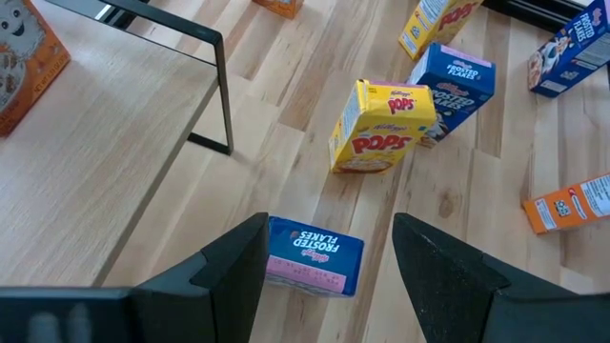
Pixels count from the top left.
To line the yellow cereal box @ (388, 117) up with the gripper, the robot's other arm would have to move it in this image to the left.
Which way the orange box @ (570, 208) moves to reach the yellow cereal box @ (388, 117), left or right in the image: left.
Looking at the blue box @ (458, 75), you'd find the gripper off to the left in this shot.
best vertical move in the frame to get away from the blue box @ (458, 75): down
